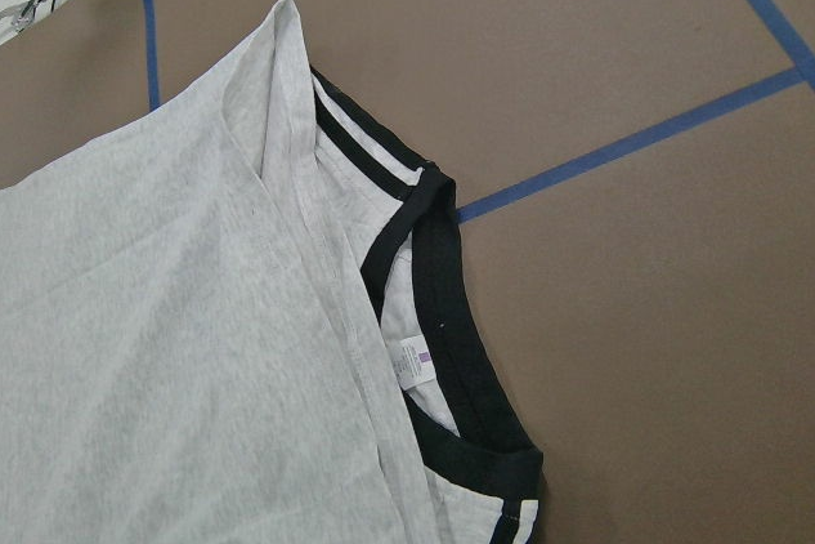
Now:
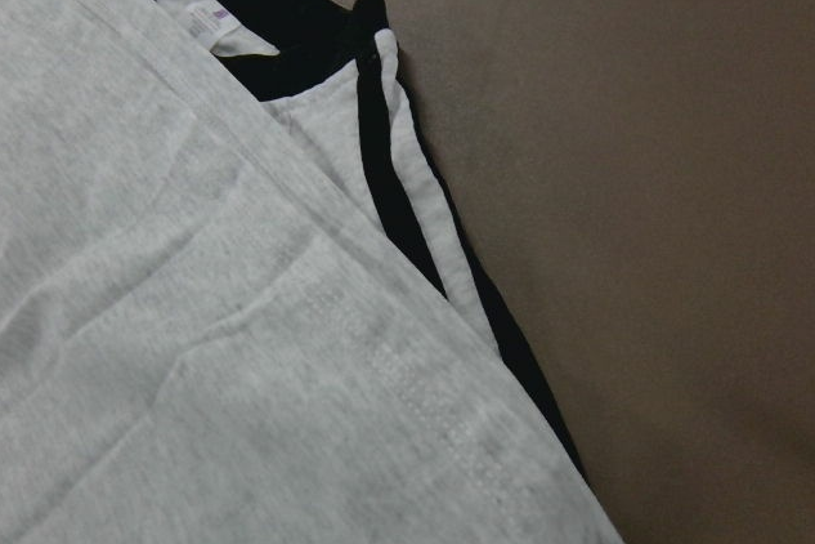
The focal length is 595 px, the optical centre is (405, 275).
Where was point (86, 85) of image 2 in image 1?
[310, 366]
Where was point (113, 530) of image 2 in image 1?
out of view
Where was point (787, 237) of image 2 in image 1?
out of view
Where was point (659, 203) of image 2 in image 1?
out of view
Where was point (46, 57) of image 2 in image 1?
[290, 319]
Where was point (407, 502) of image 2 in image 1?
out of view
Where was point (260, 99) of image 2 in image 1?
[426, 463]
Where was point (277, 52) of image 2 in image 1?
[453, 429]
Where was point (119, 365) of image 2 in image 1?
out of view
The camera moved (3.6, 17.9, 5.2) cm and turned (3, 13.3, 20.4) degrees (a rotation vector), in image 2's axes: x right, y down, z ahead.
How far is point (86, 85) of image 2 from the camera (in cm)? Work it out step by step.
Same point in image 1: (310, 366)
Lens distortion: small
Corrected for the turn = (310, 366) rotated by (-3, -13.3, -20.4) degrees = (209, 459)
Shift in y = 459 − 85 = 374 px
Pixels from centre = 459 − 275 = 184 px
Depth = (focal length × move down − pixels from centre × move ahead) ÷ shift = (595 × 17.9 − 184 × 5.2) ÷ 374 = (10650.5 − 956.8) ÷ 374 = 9693.7 ÷ 374 = 25.9 cm
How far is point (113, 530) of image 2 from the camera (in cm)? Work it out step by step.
Same point in image 1: out of view, so can't triangulate
Estimated depth ≈ 19.1 cm
